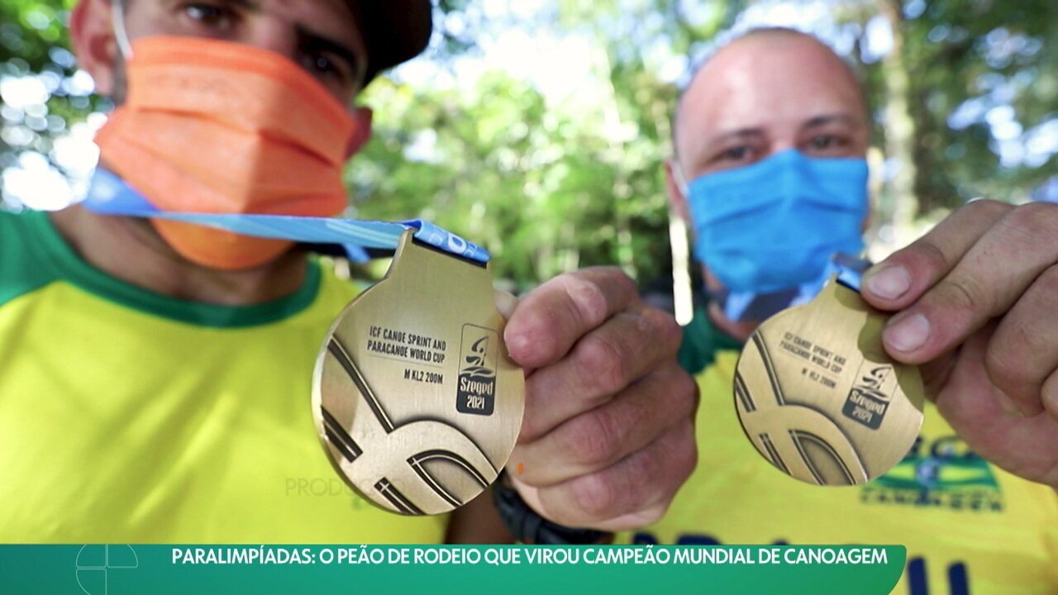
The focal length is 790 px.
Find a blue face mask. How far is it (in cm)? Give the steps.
Position in the image: (779, 221)
Endpoints: (694, 247), (865, 192)
Size in the image = √((865 - 694)² + (247 - 192)²) = 180 px
Physical size ≈ 12.5 cm
Distance = focal length × physical size / size in the image = 790 × 12.5 / 180 = 54.9 cm
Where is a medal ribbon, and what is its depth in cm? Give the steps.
Position in the image: (283, 226)
Endpoints: (87, 197), (487, 251)
Size in the image = √((487 - 87)² + (251 - 197)²) = 404 px
Physical size ≈ 16.5 cm
Distance = focal length × physical size / size in the image = 790 × 16.5 / 404 = 32.3 cm
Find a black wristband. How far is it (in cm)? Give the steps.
Position in the image: (536, 522)
Endpoints: (492, 500), (600, 542)
Size in the image = √((600 - 492)² + (542 - 500)²) = 116 px
Physical size ≈ 5.6 cm
Distance = focal length × physical size / size in the image = 790 × 5.6 / 116 = 38.1 cm
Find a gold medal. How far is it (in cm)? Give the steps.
Position in the image: (420, 385)
Endpoints: (410, 512), (431, 248)
Size in the image = √((431 - 410)² + (512 - 248)²) = 265 px
Physical size ≈ 8.7 cm
Distance = focal length × physical size / size in the image = 790 × 8.7 / 265 = 25.9 cm
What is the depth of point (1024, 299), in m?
0.317
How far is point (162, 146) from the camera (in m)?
0.455
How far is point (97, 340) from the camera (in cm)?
43.6
